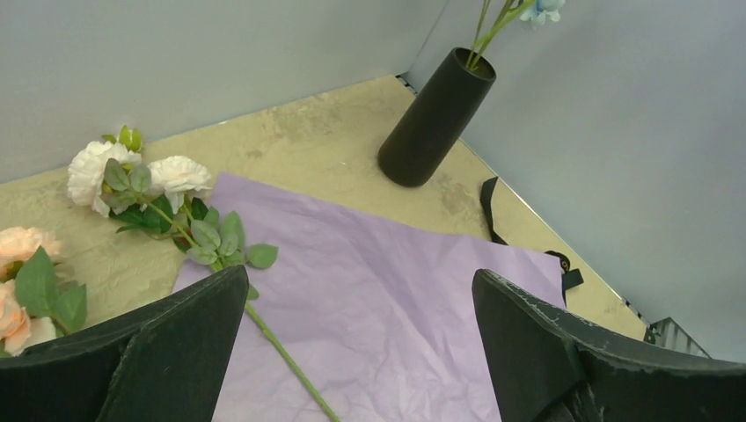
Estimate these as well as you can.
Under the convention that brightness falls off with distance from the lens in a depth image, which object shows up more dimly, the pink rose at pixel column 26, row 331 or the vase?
the vase

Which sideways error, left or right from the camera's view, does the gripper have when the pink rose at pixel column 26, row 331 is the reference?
right

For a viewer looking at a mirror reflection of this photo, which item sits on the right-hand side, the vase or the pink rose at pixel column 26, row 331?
the pink rose

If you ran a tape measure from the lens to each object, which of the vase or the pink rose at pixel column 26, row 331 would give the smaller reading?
the pink rose

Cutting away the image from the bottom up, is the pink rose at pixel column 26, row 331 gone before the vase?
yes

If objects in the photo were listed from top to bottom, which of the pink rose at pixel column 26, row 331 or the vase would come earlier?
the vase

